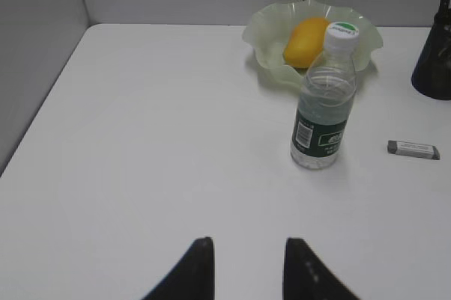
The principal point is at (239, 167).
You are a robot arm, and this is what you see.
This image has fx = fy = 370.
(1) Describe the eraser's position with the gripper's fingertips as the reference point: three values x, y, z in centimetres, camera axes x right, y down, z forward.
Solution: 19.6, -5.9, 34.8
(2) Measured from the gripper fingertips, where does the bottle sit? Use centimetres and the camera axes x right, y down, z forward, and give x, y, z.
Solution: 8.7, -11.3, 25.3
